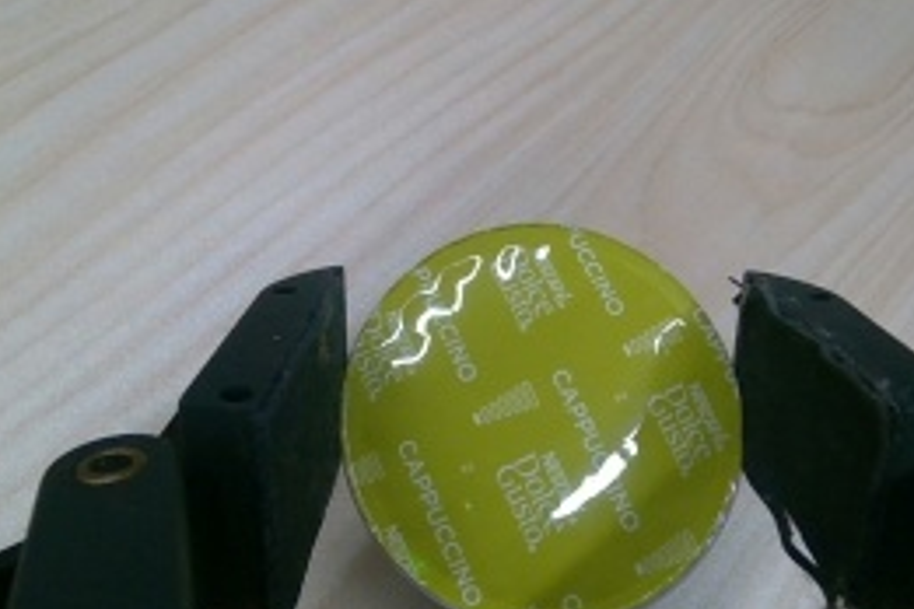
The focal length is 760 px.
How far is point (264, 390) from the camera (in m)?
0.073
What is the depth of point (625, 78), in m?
0.186
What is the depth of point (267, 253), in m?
0.148
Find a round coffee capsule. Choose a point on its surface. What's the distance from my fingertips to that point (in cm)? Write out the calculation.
Where the fingertips would meet: at (544, 341), depth ~ 11.4 cm
Round coffee capsule: at (544, 414), depth ~ 9.3 cm
Ahead = object depth - fingertip depth = 9.3 - 11.4 = -2.1 cm
Right of the fingertips ~ -0.2 cm
Down from the fingertips ~ 0.8 cm
Distance = sqrt(ahead**2 + right**2 + down**2) = sqrt((-2.1)**2 + (-0.2)**2 + 0.8**2) = 2.3 cm
